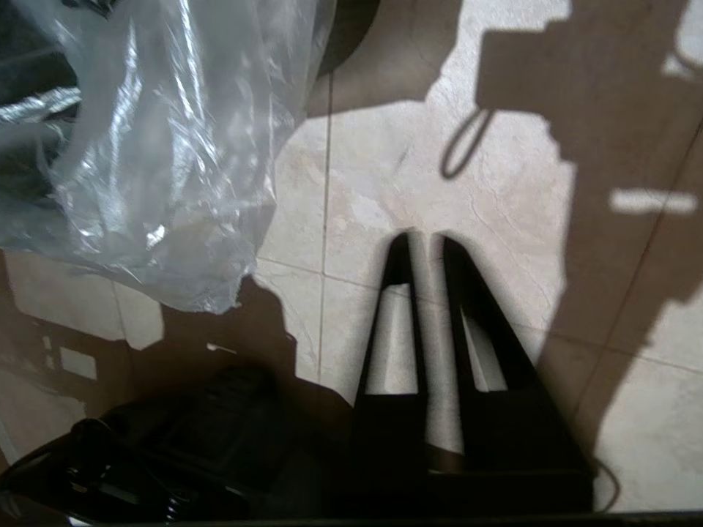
- please estimate depth for the surface at (657, 479)
(in cm) Leave out the unit.
= 50.4
- Work out how far the surface at (299, 249) is from the surface at (190, 357). (in cm) Leave out the unit.
= 27.3
- depth from camera for the surface at (299, 249)
(in cm) Leave out the unit.
= 52.8
- The surface at (190, 357) or the surface at (51, 459), which one's closer?
= surface at (51, 459)
- Estimate the distance that separates the surface at (685, 113) and the surface at (51, 459). (in cm) Leave out the unit.
= 65.1
- quick q: the surface at (34, 312) under 53 centimeters from the cam? Answer yes or no.
= No
- how about the surface at (685, 113), is it farther than 20 centimeters from the camera
Answer yes or no.
= Yes
- Camera-to-surface at (243, 483) range (cm)? Leave out the unit.
= 50.6
